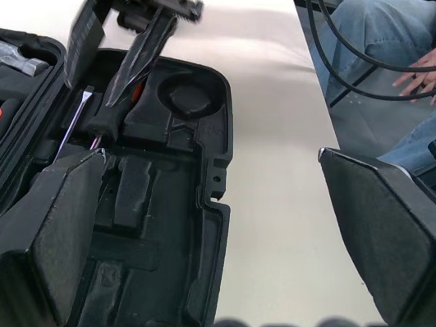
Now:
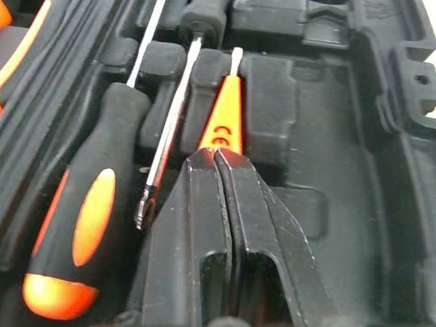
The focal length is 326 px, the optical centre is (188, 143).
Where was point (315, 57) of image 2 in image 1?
[175, 155]
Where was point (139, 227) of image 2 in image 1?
hidden
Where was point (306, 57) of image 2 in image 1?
[170, 155]
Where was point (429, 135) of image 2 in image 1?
[214, 211]
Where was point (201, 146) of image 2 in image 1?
hidden
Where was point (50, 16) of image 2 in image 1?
[0, 122]
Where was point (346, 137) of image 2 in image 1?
[181, 209]
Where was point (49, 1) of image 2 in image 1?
[0, 111]
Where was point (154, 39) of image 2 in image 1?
[70, 140]
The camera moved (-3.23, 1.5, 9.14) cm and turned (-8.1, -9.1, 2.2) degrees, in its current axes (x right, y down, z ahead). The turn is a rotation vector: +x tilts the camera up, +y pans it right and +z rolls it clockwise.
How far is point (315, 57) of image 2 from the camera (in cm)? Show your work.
In image 1: (175, 155)
Lens distortion: small
Without the rotation = (175, 155) rotated by (8.1, 9.1, -2.2) degrees = (227, 108)
Parallax in x = 227 − 315 = -88 px
Pixels from centre = 227 − 188 = 39 px
Depth = (focal length × move right − pixels from centre × move ahead) / parallax = (326 × (-3.23) − 39 × 9.14) / (-88) = (-1052.98 − 356.46) / (-88) = -1409.44 / (-88) = 16.0 cm
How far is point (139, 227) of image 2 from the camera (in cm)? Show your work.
In image 1: hidden, so can't triangulate
Depth ≈ 10.5 cm
